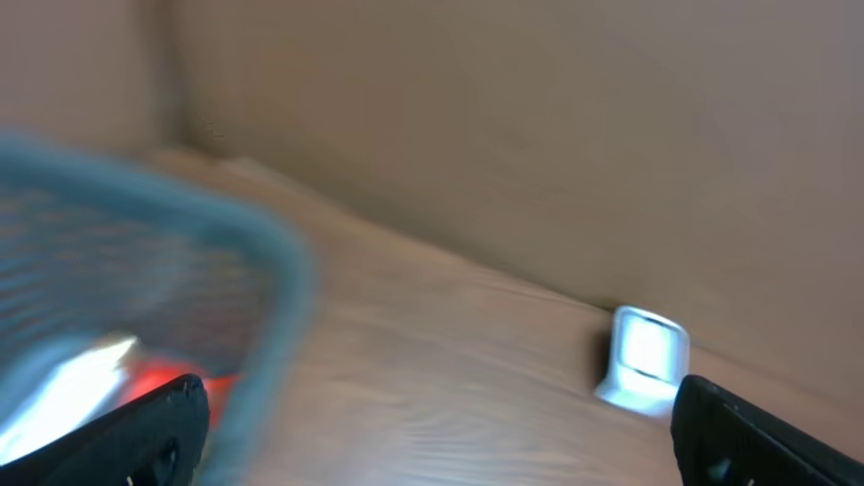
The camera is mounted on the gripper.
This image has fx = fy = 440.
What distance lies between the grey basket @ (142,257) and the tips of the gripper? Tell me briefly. Close to 33.9 cm.
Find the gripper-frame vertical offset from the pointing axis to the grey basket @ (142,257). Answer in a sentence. Go 8.8 cm down.
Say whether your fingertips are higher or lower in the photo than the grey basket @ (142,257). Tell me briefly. The fingertips are lower in the photo.
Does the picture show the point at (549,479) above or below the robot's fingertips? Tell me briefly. The point at (549,479) appears below the robot's fingertips in the picture.
